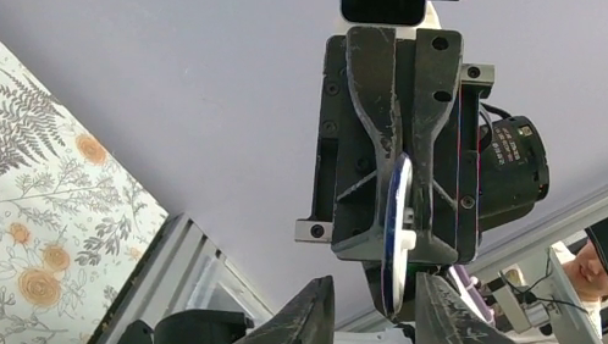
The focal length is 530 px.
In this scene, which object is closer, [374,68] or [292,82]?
[374,68]

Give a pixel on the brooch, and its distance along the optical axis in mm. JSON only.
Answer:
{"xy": [399, 221], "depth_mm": 121}

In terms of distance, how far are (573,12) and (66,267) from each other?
633mm

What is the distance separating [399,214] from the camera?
0.120 meters

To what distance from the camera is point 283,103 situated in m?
0.699

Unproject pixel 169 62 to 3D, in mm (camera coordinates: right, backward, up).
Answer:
(-160, -687, 131)

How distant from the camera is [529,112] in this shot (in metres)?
0.668

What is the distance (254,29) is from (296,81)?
3.02 inches

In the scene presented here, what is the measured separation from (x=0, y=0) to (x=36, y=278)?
34.3cm

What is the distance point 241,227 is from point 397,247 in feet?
2.201

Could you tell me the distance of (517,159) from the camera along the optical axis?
29.3cm

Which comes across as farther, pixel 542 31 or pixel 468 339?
pixel 542 31

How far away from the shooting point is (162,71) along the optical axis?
0.692m

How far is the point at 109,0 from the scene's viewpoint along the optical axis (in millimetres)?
662

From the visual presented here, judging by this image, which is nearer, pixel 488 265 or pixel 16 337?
pixel 16 337

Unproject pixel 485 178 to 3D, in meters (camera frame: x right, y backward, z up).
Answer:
(0.105, -0.292, -0.004)

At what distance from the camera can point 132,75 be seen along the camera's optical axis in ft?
2.281

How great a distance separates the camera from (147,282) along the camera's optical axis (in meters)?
0.628
